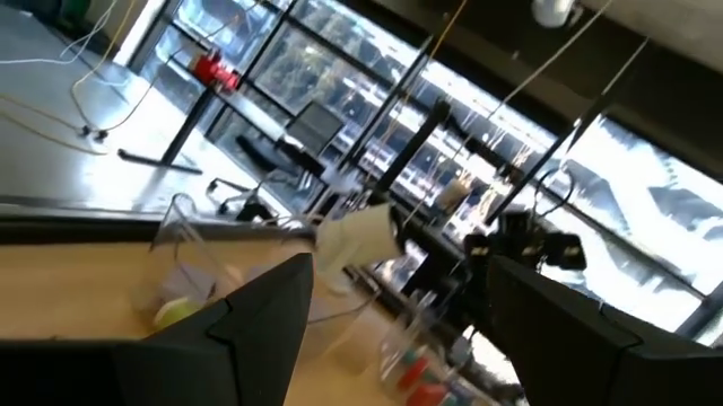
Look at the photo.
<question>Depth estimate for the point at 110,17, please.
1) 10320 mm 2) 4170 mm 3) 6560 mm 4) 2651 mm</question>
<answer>2) 4170 mm</answer>
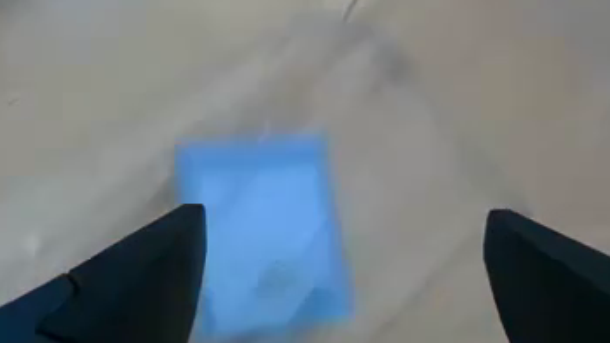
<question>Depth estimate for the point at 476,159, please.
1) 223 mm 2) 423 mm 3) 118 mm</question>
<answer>1) 223 mm</answer>
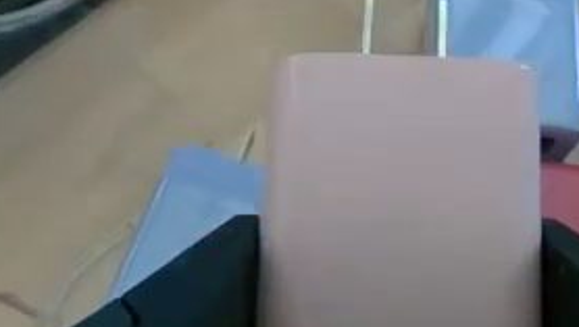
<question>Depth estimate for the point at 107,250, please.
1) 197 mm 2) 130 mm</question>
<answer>1) 197 mm</answer>
